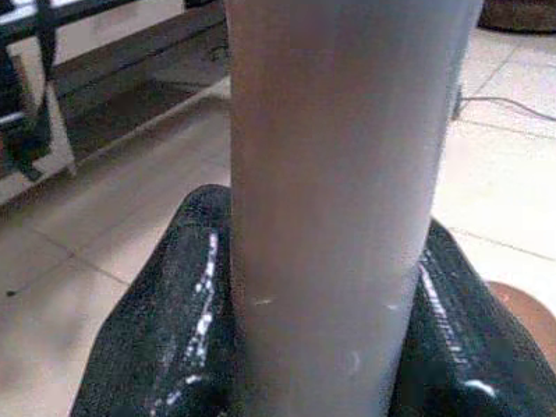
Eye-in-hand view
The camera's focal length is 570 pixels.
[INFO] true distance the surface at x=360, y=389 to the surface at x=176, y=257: 2.6 centimetres
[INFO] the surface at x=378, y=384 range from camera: 6.6 centimetres
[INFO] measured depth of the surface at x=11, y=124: 59.6 centimetres
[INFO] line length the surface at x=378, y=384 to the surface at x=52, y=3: 74.7 centimetres
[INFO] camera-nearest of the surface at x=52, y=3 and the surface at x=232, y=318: the surface at x=232, y=318
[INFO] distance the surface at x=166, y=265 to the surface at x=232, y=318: 1.0 centimetres
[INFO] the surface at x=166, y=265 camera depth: 6.9 centimetres
